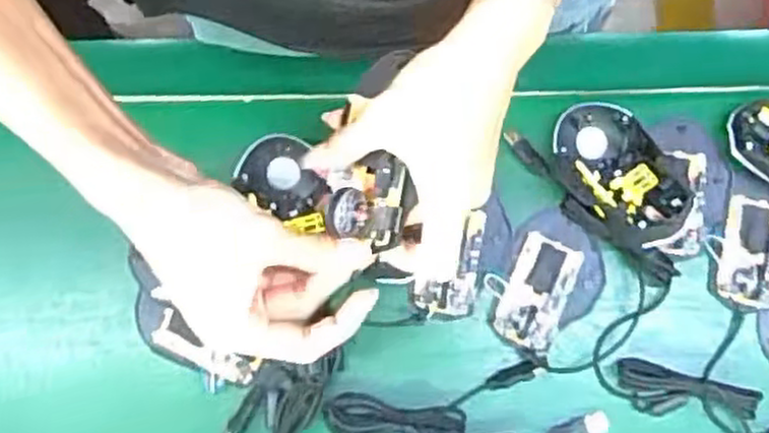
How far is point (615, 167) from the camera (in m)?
0.545
